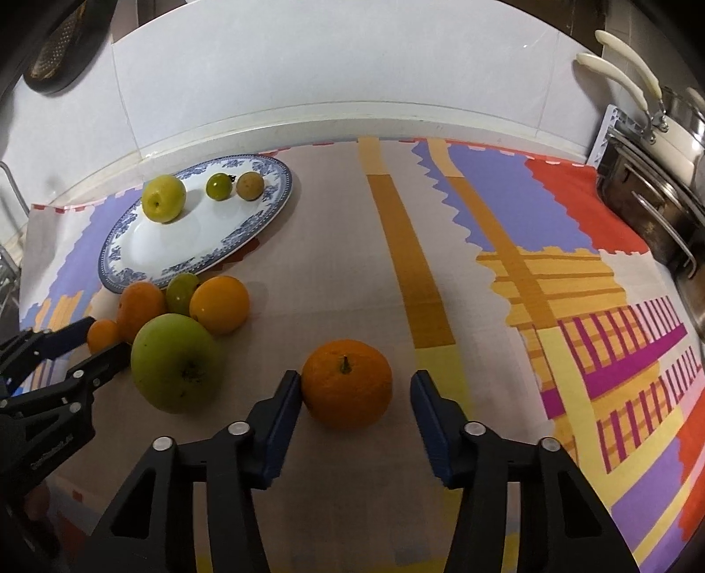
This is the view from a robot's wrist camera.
Would the green apple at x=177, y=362 mostly fit inside a crop of the image's right half?
1: no
2: yes
=> 1
Which sits closer to the frame's right border: the orange at x=346, y=377 or the green apple?
1: the orange
2: the green apple
=> 1
The blue-and-white plate at x=140, y=249 sits toward which compass direction, west or east, if this photo was taken with the camera level and looking north?
1: west
2: east
=> 1
